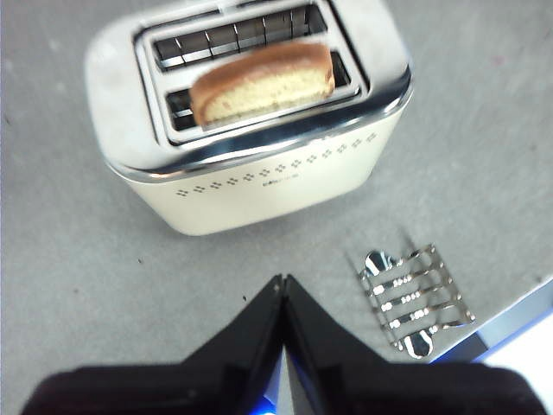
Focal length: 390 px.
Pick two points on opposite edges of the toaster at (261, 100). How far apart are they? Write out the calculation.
True size ≈ 24.1 cm
Endpoints: (97, 141), (411, 63)
Size in pixels = √((411 − 97)² + (141 − 63)²) = 324 px
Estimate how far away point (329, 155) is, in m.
0.322
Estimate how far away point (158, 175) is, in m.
0.276
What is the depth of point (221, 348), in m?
0.084
